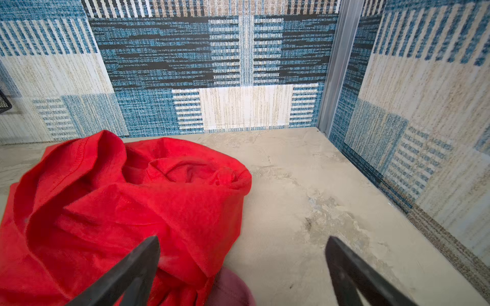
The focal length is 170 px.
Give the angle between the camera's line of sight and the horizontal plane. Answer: about 33°
